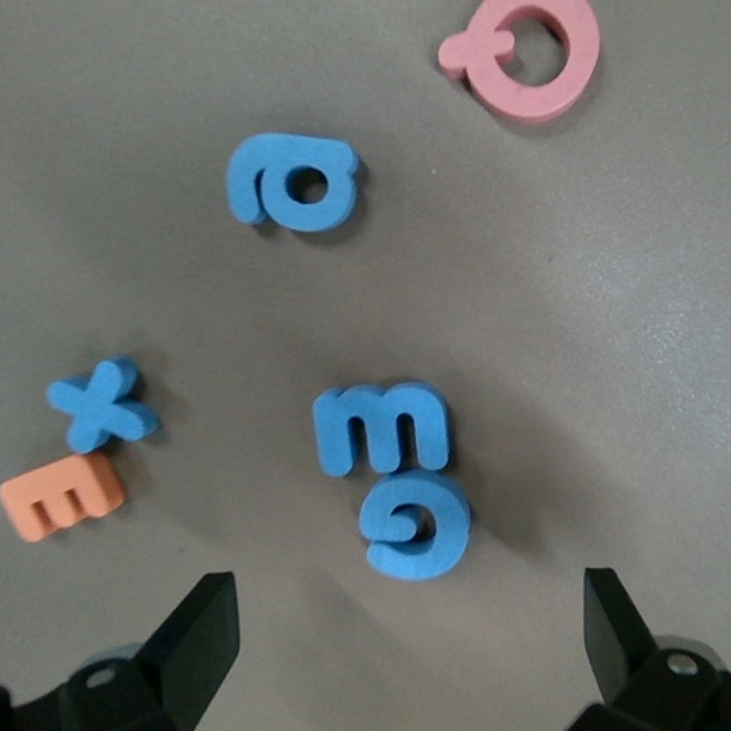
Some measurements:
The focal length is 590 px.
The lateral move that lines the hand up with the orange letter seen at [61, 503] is 10 centimetres to the left.
